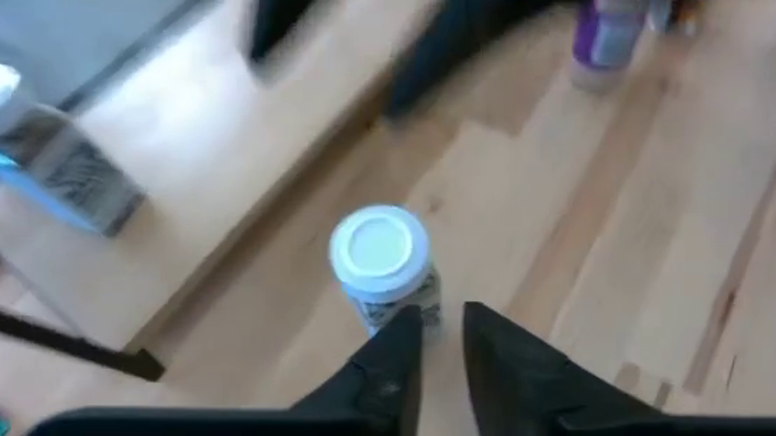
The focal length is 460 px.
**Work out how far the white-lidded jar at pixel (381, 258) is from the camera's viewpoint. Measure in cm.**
Around 20.0 cm.

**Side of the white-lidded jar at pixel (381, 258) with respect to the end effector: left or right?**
The answer is left.

